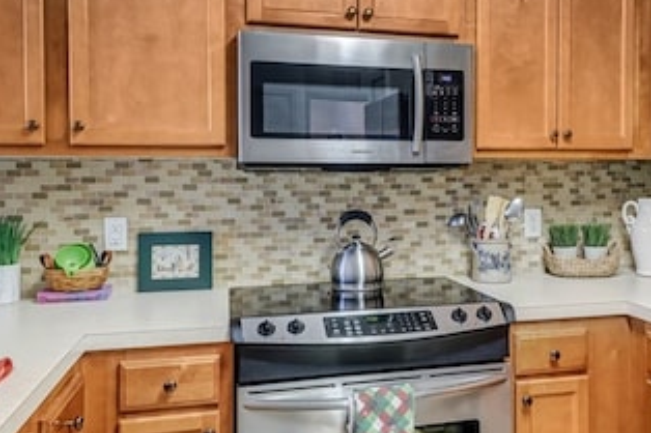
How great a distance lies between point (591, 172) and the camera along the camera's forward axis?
8.72 ft

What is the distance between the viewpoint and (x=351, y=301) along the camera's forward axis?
2098 millimetres

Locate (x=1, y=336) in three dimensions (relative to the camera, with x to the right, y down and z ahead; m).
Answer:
(-0.79, 0.29, 1.76)

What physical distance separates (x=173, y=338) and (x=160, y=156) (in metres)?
0.59

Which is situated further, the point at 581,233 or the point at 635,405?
the point at 581,233

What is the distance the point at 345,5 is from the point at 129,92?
0.72 metres

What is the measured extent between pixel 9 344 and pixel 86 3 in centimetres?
99

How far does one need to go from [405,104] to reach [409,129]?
0.08 meters

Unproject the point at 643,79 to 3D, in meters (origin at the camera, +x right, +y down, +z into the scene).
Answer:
(1.19, -0.51, 2.32)

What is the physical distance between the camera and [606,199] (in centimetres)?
267

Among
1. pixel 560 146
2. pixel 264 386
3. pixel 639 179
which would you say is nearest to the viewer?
pixel 264 386

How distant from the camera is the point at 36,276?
7.71ft

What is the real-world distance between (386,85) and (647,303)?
106 centimetres

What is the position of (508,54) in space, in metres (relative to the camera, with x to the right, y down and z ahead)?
(0.65, -0.57, 2.23)

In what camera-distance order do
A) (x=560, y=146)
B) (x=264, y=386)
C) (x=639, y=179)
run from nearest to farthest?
(x=264, y=386) → (x=560, y=146) → (x=639, y=179)

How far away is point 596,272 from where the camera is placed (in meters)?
2.40

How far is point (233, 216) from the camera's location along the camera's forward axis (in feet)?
7.97

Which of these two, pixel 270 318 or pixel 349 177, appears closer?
pixel 270 318

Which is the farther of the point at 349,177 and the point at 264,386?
the point at 349,177

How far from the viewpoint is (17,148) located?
202cm

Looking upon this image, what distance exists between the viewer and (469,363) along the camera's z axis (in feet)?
6.28

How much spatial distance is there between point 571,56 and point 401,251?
961mm

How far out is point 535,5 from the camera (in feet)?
7.33
